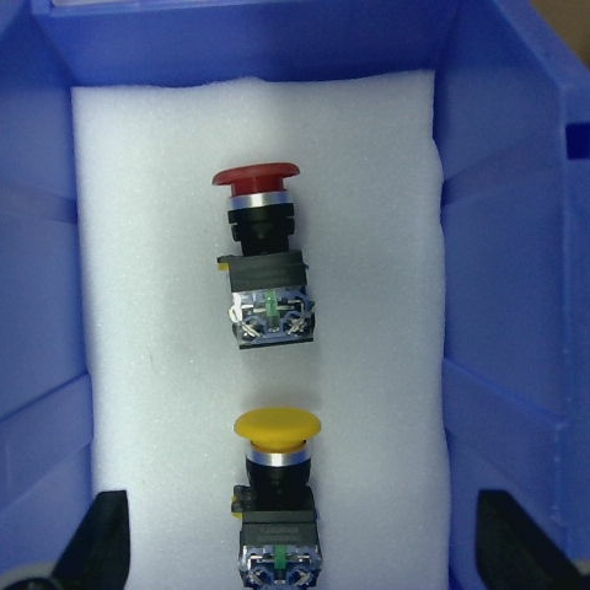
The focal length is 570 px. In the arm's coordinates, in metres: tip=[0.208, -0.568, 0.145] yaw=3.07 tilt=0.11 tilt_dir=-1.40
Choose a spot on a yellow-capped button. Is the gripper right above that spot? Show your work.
Yellow-capped button: pixel (273, 429)
Spot straight below the gripper: (299, 426)
Offset right in the image: about -0.012 m
Offset up in the image: about -0.002 m
Image right, in the arm's axes = (cos(yaw), sin(yaw)) = (cos(3.07), sin(3.07)) = (-0.997, 0.072)
Image up, in the arm's axes = (-sin(yaw), cos(yaw)) = (-0.072, -0.997)
Move = offset right * image right + offset up * image up = -0.012 * (-0.997, 0.072) + (-0.002) * (-0.072, -0.997) = (0.012, 0.001) m
Goal = tip + move = (0.208, -0.568) + (0.012, 0.001) = (0.220, -0.567) m
Distance to move = sqrt(0.012^2 + 0.001^2) = 0.012 m
Lined up (within 0.02 m)? 0.012 < 0.02, so yes
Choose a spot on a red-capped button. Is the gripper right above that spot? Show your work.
Red-capped button: pixel (251, 178)
Spot straight below the gripper: (299, 426)
Offset right in the image: about -0.019 m
Offset up in the image: about 0.106 m
Image right, in the arm's axes = (cos(yaw), sin(yaw)) = (cos(3.07), sin(3.07)) = (-0.997, 0.072)
Image up, in the arm's axes = (-sin(yaw), cos(yaw)) = (-0.072, -0.997)
Move = offset right * image right + offset up * image up = -0.019 * (-0.997, 0.072) + 0.106 * (-0.072, -0.997) = (0.011, -0.107) m
Goal = tip + move = (0.208, -0.568) + (0.011, -0.107) = (0.219, -0.675) m
Distance to move = sqrt(0.011^2 + (-0.107)^2) = 0.108 m
Lined up (within 0.02 m)? 0.108 >= 0.02, so no
